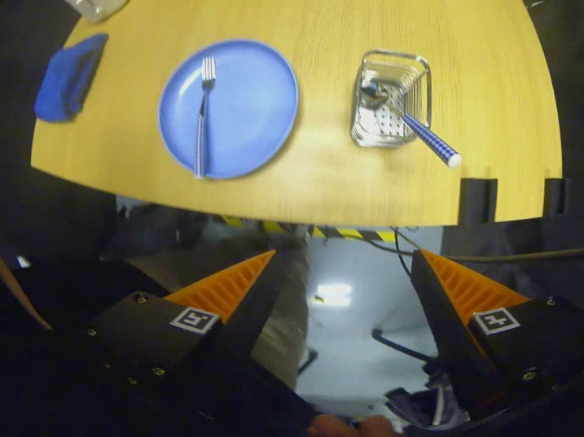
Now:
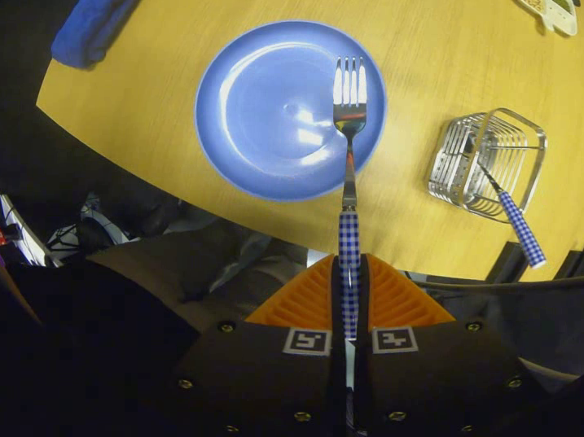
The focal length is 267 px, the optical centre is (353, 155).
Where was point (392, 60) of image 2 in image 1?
[301, 52]
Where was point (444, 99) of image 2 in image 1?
[350, 69]
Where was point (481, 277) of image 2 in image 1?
[453, 221]
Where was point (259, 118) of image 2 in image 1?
[209, 120]
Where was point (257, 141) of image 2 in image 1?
[211, 138]
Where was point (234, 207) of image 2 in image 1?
[207, 199]
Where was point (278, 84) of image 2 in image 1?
[217, 92]
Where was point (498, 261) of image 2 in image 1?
[463, 202]
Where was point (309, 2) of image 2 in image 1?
[228, 27]
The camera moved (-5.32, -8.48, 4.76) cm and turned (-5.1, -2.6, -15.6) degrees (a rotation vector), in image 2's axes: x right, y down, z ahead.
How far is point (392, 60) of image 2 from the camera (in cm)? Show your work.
In image 1: (301, 52)
Lens distortion: too large to triangulate
Depth by eye: about 29.0 cm
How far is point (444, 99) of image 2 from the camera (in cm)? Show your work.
In image 1: (350, 69)
Lens distortion: too large to triangulate
Depth by eye: about 29.7 cm
